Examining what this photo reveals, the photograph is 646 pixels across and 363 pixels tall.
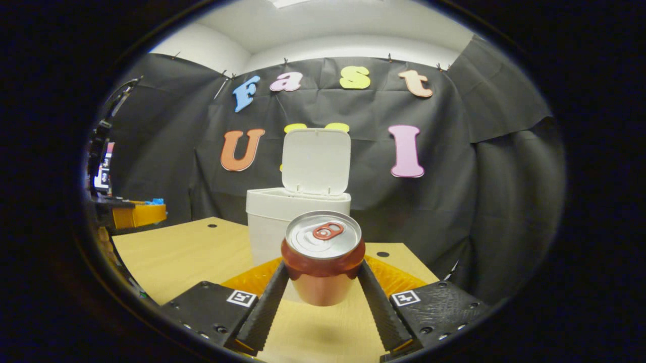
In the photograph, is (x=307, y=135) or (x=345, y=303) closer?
(x=345, y=303)

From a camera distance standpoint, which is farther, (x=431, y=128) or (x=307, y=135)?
(x=431, y=128)

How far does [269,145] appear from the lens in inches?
33.00

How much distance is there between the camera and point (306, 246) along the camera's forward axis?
10.7cm

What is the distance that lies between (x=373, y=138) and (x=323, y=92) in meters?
0.452

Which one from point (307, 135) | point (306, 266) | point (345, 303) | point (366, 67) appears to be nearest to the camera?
point (306, 266)

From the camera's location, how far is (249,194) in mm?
276

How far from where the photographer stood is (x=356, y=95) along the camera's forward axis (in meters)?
0.771

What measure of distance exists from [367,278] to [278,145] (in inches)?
33.52

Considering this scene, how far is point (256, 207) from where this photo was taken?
0.886 ft

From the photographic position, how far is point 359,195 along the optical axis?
0.743m

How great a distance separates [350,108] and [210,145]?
3.158 feet

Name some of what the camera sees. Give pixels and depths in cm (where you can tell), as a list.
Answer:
- blue paper [156,201]
- bin [268,212]: 26.6 cm
- red pop can [323,261]: 9.9 cm

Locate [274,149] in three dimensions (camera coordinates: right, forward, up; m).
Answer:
(-0.279, 0.832, 0.233)

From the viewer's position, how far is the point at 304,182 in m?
0.451

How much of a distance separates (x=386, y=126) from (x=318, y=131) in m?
0.484

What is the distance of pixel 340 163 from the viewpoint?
423 mm

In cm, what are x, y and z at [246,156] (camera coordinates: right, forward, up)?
(-46.8, 85.5, 20.7)
